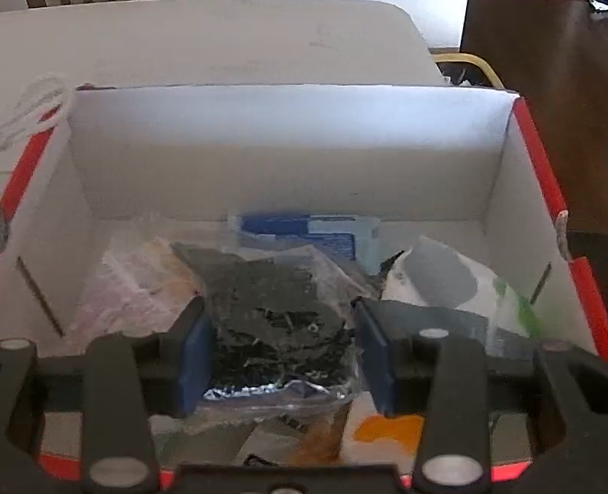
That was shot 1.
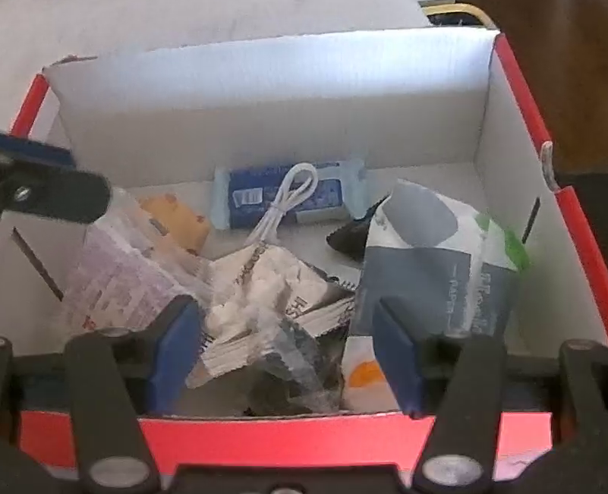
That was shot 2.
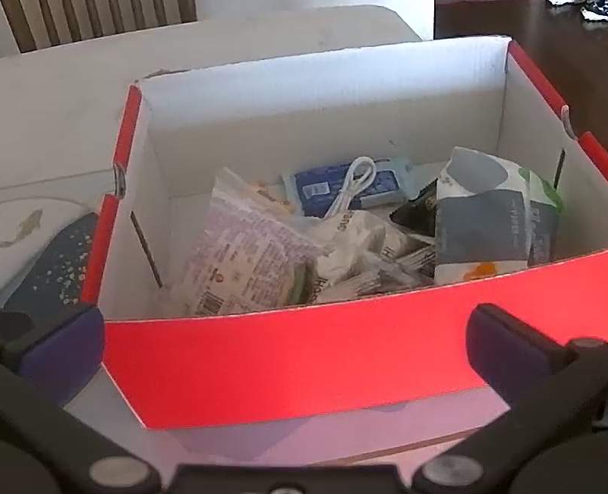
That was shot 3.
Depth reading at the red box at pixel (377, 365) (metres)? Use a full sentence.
The depth of the red box at pixel (377, 365) is 0.272 m.
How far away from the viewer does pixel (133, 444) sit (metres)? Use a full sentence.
The camera's distance to pixel (133, 444) comes out to 0.303 m.
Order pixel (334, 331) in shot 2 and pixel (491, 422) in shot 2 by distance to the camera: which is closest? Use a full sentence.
Between pixel (334, 331) in shot 2 and pixel (491, 422) in shot 2, the one that comes first in depth is pixel (491, 422) in shot 2.
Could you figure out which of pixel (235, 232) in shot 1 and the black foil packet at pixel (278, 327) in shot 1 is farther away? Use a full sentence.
Ranking pixel (235, 232) in shot 1 and the black foil packet at pixel (278, 327) in shot 1 by depth, the farther comes out as pixel (235, 232) in shot 1.
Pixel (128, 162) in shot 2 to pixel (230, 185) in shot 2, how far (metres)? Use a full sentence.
The real-world distance between pixel (128, 162) in shot 2 and pixel (230, 185) in shot 2 is approximately 0.073 m.
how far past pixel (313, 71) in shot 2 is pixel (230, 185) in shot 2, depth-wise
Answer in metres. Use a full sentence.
Subtracting the depth of pixel (313, 71) in shot 2 from that of pixel (230, 185) in shot 2 gives 0.050 m.
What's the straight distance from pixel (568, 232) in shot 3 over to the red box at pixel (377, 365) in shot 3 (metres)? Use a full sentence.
Between pixel (568, 232) in shot 3 and the red box at pixel (377, 365) in shot 3, the distance is 0.159 m.
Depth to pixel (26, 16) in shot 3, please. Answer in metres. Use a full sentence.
Looking through the camera, pixel (26, 16) in shot 3 is about 1.128 m away.
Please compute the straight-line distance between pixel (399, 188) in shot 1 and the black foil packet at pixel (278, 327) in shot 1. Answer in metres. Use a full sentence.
The segment joining pixel (399, 188) in shot 1 and the black foil packet at pixel (278, 327) in shot 1 has a length of 0.244 m.
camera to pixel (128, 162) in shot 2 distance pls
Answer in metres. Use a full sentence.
The distance between the lens and pixel (128, 162) in shot 2 is 0.365 m.
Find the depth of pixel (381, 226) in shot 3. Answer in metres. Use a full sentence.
The depth of pixel (381, 226) in shot 3 is 0.339 m.
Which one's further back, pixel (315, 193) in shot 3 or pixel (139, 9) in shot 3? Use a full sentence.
Of pixel (315, 193) in shot 3 and pixel (139, 9) in shot 3, the camera is farther from pixel (139, 9) in shot 3.
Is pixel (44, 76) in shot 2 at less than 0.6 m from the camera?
Yes
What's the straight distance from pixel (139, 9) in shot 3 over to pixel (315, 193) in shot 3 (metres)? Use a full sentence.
The estimated distance from pixel (315, 193) in shot 3 to pixel (139, 9) in shot 3 is 1.040 m.
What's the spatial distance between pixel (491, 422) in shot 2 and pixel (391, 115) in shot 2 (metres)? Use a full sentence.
Pixel (391, 115) in shot 2 lies at a distance from pixel (491, 422) in shot 2 of about 0.295 m.
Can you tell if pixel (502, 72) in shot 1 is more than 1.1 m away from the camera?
Yes
